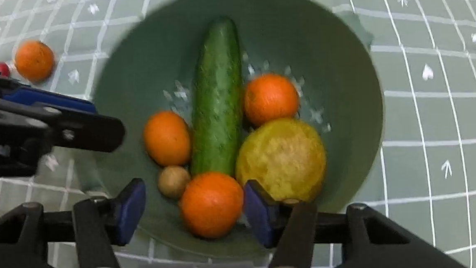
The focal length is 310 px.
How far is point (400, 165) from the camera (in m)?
0.217
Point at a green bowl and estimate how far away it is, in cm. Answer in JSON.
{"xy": [288, 34], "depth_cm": 23.7}
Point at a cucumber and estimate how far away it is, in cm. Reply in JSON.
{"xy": [217, 86], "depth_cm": 22.2}
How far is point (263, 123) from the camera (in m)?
0.226
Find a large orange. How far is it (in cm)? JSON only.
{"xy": [212, 200], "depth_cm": 17.8}
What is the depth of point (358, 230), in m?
0.073
